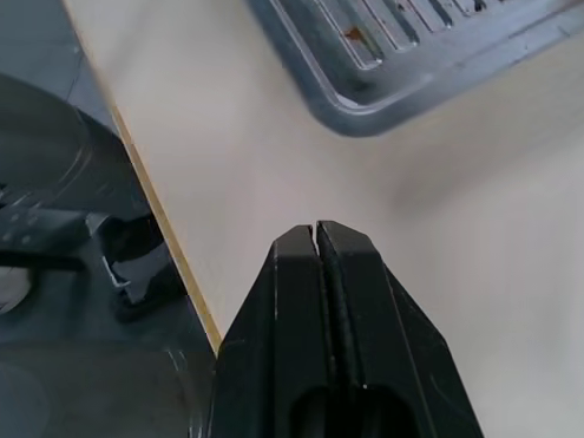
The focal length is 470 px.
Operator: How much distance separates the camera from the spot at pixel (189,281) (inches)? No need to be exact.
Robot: Approx. 6 inches.
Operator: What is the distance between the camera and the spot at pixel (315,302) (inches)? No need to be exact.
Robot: Approx. 3 inches.
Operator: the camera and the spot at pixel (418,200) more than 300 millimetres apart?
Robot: No.
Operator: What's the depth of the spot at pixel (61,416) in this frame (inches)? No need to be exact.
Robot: Approx. 10 inches.
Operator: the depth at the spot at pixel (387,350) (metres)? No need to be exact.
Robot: Approx. 0.06 metres.
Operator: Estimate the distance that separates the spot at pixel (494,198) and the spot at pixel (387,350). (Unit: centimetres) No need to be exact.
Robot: Approx. 11 centimetres.
